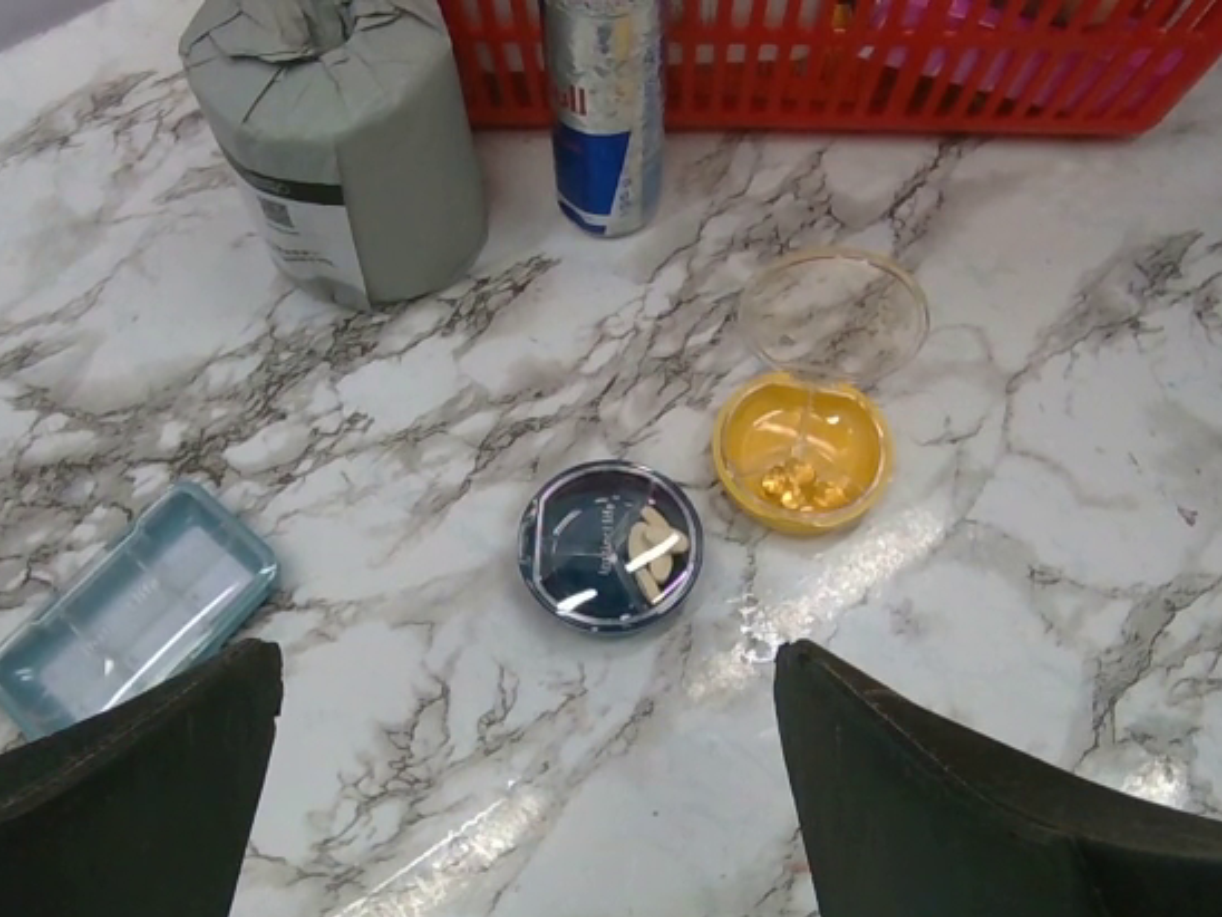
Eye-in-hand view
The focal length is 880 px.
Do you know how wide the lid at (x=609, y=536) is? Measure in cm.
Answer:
7.2 cm.
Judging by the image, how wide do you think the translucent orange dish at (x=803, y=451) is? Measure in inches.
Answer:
2.8 in.
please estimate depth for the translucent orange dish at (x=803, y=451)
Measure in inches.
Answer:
14.7 in.
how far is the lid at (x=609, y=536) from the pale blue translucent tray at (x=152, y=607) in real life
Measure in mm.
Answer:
193 mm.
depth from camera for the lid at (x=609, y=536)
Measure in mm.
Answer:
357 mm.
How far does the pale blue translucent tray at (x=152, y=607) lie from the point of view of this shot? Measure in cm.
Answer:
36.3 cm.
